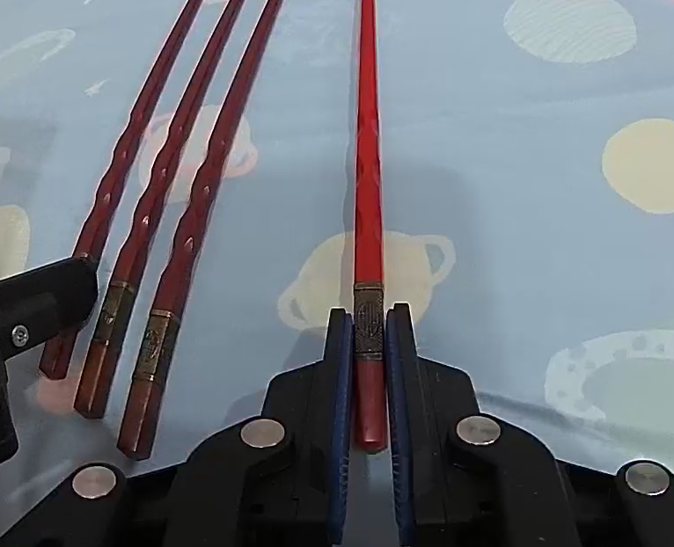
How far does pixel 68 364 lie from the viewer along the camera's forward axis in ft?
0.482

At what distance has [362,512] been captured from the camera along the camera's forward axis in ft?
0.369

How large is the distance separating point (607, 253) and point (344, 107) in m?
0.094

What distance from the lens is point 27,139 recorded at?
0.205 meters

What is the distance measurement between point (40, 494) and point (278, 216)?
0.356ft

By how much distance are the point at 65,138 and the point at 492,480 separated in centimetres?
20.1

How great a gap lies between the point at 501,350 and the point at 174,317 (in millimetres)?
85

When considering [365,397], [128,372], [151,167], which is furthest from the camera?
[151,167]

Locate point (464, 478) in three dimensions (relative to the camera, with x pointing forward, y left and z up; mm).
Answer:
(72, -17, -30)

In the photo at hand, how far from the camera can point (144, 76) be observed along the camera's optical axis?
0.204 metres

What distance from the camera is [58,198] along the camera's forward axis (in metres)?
0.182

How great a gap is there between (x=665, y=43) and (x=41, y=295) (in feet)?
0.692

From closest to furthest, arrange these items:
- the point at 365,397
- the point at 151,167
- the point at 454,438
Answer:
the point at 454,438 → the point at 365,397 → the point at 151,167

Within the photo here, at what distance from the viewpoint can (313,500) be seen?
7.0cm

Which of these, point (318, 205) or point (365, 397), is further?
point (318, 205)

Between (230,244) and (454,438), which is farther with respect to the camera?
(230,244)

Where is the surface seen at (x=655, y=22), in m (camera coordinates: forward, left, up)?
(0.158, -0.117, 0.088)

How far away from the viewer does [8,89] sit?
0.231m

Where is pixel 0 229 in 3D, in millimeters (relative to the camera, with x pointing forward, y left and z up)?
(183, 131, 12)

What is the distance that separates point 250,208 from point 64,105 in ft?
0.390

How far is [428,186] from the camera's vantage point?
0.149 meters

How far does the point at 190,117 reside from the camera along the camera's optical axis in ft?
0.597

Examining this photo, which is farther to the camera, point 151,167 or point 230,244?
point 151,167
